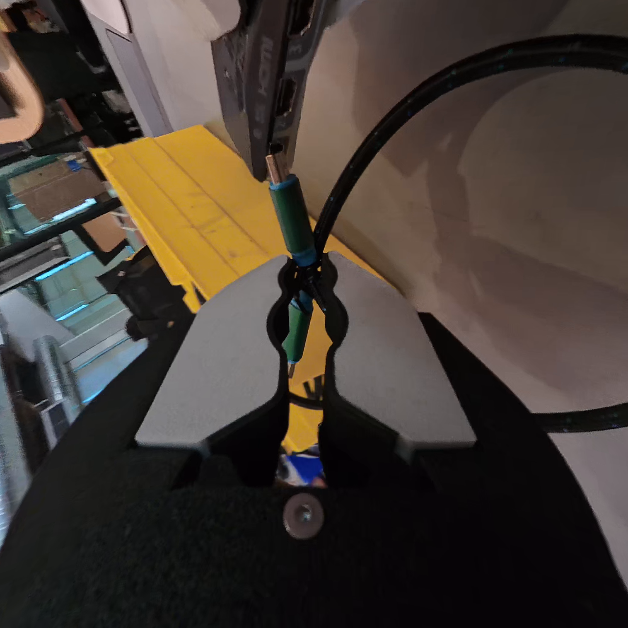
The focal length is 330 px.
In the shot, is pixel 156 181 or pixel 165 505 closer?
pixel 165 505

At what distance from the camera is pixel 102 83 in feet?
4.057

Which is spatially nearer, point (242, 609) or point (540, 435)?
point (242, 609)

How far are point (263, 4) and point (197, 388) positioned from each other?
0.086m

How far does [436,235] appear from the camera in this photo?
0.546 feet

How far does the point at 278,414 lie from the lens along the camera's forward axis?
0.073m

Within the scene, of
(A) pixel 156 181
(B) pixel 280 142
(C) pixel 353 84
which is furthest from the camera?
(A) pixel 156 181

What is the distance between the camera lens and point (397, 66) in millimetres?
127

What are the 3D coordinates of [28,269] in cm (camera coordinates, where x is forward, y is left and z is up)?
(67.8, 59.6, 9.6)

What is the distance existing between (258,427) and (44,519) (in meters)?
0.036

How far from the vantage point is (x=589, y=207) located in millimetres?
108

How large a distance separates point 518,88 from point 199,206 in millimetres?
213

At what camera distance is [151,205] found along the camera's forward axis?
243 mm

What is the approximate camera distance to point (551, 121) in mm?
100

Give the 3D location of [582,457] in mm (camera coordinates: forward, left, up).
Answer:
(183, -138, -73)

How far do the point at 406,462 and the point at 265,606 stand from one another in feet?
0.103

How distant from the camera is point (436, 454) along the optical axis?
0.064 m
